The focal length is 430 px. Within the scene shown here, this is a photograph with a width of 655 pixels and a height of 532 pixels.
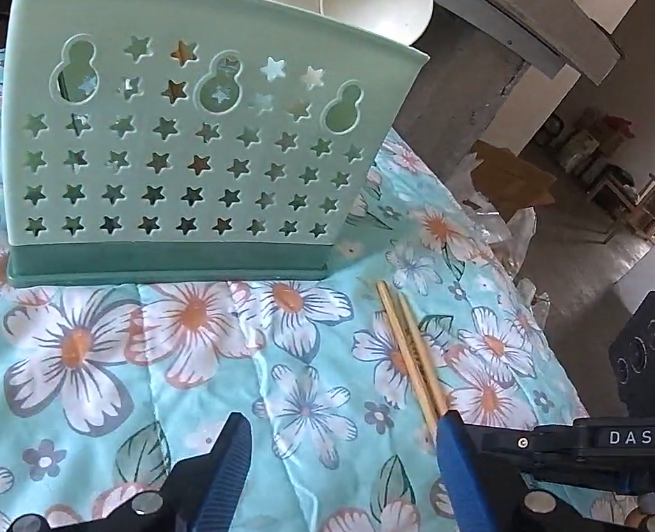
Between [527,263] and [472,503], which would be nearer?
[472,503]

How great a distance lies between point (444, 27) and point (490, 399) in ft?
1.636

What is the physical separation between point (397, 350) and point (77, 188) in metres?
0.188

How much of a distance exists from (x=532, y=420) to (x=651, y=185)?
377.8cm

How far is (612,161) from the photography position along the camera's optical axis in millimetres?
3740

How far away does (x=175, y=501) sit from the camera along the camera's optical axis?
74 mm

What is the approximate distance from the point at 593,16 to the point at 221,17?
1.513 metres

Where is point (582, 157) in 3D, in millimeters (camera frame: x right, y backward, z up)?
(2553, -3698, 1182)

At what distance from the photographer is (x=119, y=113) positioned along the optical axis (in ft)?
0.484

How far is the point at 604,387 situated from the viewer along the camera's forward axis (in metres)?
1.401

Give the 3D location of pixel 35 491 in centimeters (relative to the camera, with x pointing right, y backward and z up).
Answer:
(-11.1, -11.5, -7.9)

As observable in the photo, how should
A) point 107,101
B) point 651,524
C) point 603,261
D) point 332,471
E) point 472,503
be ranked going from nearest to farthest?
1. point 651,524
2. point 472,503
3. point 107,101
4. point 332,471
5. point 603,261

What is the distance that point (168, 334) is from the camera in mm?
187

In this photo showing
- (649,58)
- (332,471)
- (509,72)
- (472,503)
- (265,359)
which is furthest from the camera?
(649,58)

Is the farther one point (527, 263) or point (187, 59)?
point (527, 263)

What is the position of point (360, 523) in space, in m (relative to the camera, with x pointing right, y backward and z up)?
(0.014, -0.160, -0.110)

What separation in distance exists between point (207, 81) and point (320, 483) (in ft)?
0.570

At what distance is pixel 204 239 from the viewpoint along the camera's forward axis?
0.209 metres

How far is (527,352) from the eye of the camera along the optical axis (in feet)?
0.943

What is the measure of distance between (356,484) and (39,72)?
215 millimetres

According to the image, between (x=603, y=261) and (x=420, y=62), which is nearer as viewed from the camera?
(x=420, y=62)

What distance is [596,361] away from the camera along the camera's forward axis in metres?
1.508

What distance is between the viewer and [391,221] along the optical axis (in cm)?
33.3
